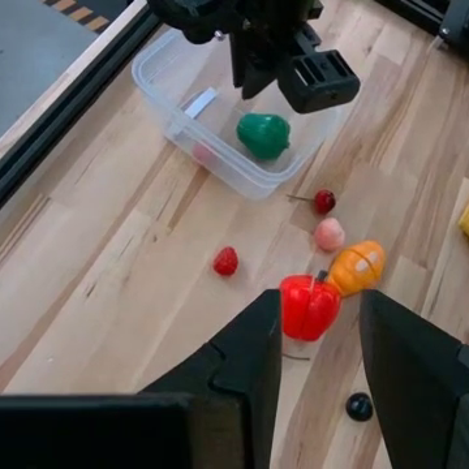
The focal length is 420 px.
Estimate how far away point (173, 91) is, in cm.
45.6
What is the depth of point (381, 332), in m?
0.09
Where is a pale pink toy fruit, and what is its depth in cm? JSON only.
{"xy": [328, 235], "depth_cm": 42.5}
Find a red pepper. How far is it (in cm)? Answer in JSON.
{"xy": [310, 298], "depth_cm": 37.1}
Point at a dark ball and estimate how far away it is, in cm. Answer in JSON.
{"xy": [360, 405], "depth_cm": 37.9}
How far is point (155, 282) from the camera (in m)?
0.39
